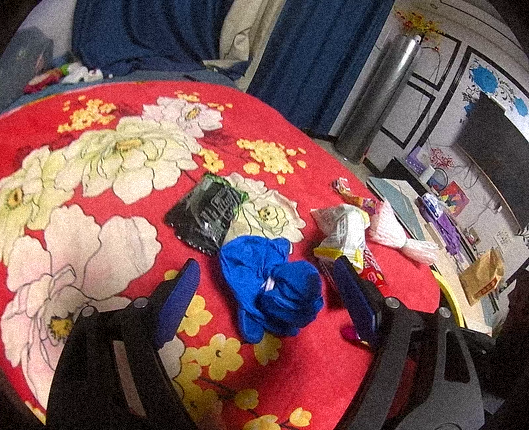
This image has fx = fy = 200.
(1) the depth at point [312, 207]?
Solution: About 243 millimetres
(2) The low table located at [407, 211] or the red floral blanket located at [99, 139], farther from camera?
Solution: The low table
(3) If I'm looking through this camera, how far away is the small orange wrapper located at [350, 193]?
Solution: About 296 millimetres
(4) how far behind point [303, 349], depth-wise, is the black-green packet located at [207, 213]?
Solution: About 33 millimetres
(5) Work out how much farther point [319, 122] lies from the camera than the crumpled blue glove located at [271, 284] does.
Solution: About 1915 millimetres
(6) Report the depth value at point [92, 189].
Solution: About 127 millimetres
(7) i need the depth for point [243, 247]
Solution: About 136 millimetres
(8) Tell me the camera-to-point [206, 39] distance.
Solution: About 1023 millimetres
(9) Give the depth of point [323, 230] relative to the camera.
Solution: About 211 millimetres
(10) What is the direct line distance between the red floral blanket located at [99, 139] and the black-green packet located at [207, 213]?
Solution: About 177 millimetres
